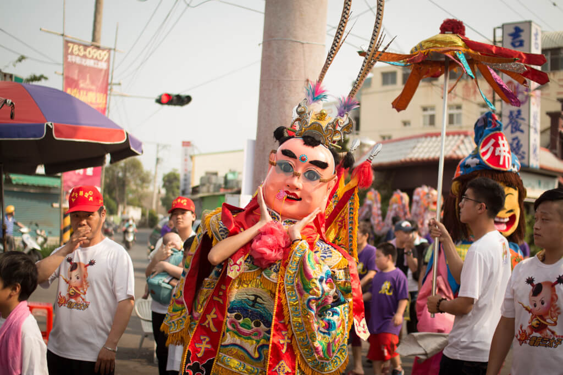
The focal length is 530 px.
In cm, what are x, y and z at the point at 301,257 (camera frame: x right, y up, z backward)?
(12, -43, -326)

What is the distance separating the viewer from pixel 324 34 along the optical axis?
502 cm

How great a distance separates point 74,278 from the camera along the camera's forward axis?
3631 mm

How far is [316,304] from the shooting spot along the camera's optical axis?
3.24 metres

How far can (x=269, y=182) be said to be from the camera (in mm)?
3564

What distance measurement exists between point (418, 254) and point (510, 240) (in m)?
3.01

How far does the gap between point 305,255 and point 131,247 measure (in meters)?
24.5

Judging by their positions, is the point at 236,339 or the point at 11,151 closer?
the point at 236,339

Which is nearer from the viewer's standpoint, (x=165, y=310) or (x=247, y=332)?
(x=247, y=332)

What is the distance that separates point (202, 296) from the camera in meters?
3.46

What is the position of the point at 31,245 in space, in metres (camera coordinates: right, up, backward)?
(-5.87, -1.37, -12.45)

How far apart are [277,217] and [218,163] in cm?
4118

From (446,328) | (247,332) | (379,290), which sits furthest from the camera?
(379,290)

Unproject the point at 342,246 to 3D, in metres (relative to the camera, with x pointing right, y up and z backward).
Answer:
(0.42, -0.41, -3.71)

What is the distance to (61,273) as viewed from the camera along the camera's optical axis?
12.1 feet

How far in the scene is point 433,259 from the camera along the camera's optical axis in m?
4.13

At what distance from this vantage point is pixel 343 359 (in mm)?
3322

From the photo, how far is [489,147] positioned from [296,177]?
7.05 feet

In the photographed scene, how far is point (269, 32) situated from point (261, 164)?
48.3 inches

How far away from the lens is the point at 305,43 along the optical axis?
4.88 meters

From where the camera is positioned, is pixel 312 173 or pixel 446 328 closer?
pixel 312 173

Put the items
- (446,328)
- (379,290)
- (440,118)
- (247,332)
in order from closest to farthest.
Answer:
(247,332)
(446,328)
(379,290)
(440,118)

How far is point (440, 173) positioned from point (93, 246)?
262 cm
